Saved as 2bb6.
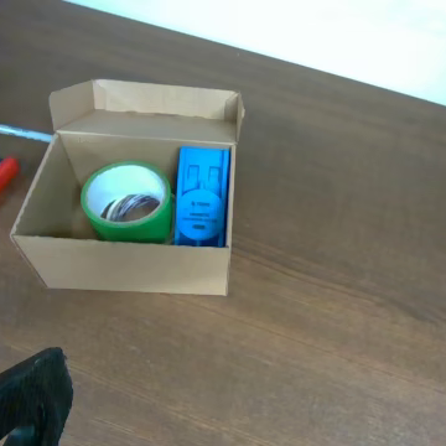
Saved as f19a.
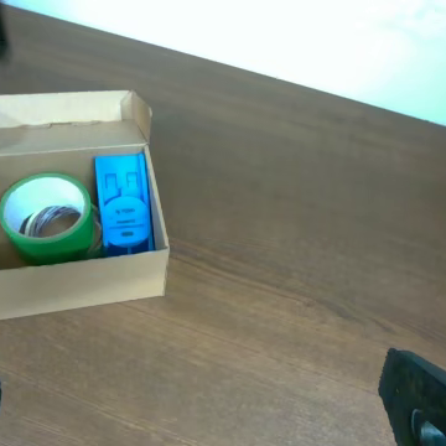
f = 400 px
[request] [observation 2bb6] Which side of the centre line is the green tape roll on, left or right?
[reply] left
